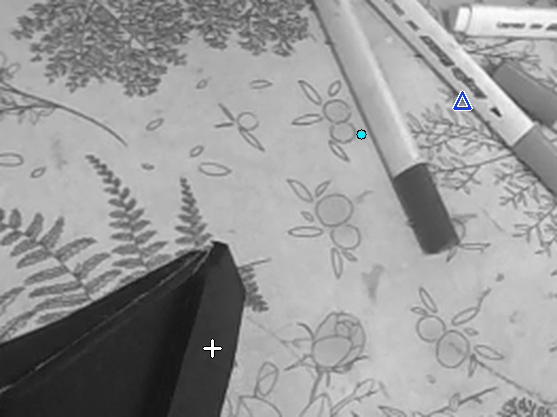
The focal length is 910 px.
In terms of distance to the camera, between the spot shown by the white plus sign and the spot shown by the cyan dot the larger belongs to the spot shown by the cyan dot.
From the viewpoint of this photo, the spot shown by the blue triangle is 337mm away.
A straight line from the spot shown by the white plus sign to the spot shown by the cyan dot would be 189mm long.
